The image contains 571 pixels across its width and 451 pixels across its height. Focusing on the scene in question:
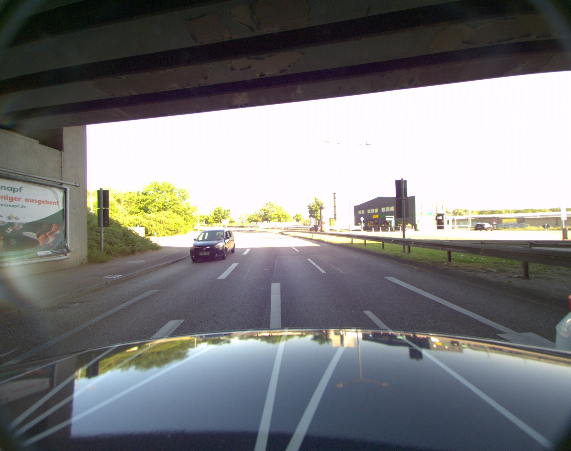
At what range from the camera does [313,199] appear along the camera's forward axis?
5561cm

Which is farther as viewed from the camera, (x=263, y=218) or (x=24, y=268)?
(x=263, y=218)

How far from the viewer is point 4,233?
19.4 ft

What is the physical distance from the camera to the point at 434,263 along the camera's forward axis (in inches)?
278

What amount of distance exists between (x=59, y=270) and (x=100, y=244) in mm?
3541

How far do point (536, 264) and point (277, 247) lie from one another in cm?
1400

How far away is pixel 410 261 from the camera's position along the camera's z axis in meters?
7.75

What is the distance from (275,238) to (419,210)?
105 ft

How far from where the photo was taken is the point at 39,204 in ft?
22.2

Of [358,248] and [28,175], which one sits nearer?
[28,175]

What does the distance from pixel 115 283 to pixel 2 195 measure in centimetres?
402

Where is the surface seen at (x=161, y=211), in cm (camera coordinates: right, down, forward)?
(-3336, -446, 5350)

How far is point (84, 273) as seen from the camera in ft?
24.3

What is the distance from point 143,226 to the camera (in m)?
41.7

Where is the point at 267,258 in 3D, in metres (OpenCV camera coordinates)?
(-1.05, 1.66, 10.80)

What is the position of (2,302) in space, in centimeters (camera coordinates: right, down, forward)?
(-656, 172, 463)

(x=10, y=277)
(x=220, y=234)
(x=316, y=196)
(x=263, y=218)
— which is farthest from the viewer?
(x=263, y=218)

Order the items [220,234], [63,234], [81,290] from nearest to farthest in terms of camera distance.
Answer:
[81,290] < [63,234] < [220,234]

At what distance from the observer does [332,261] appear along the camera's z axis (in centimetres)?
932

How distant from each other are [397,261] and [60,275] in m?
12.4

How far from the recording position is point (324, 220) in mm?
32128

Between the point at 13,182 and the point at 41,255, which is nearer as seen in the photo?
the point at 13,182

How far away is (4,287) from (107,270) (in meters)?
2.49
